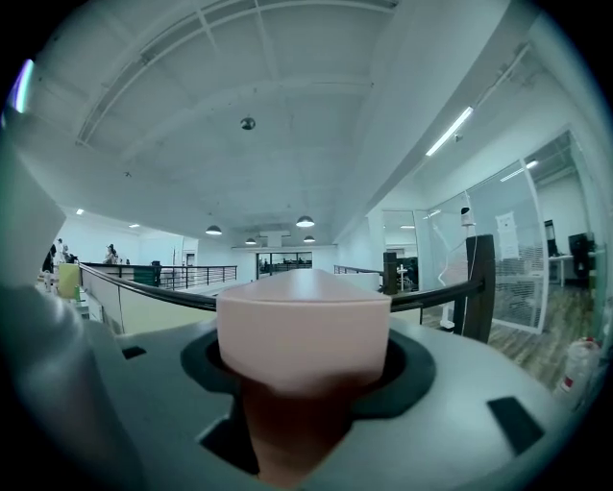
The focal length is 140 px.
Operator: checking depth order, the spot at pixel (432, 220) or the spot at pixel (253, 248) nearer the camera? Tell me briefly.
Robot: The spot at pixel (432, 220) is closest.
Operator: If you stretched a string from the spot at pixel (383, 119) straight to the spot at pixel (253, 248), how long would it be (meters)? Tell me briefly.
Robot: Somewhere around 6.78 metres.
Operator: Is the spot at pixel (205, 316) less than 1 metre from the camera? Return a boolean.
Robot: True
Operator: How far are the spot at pixel (340, 149) and the spot at pixel (337, 110) from each other (meters)? Tell me briefly.
Robot: About 0.96 metres.
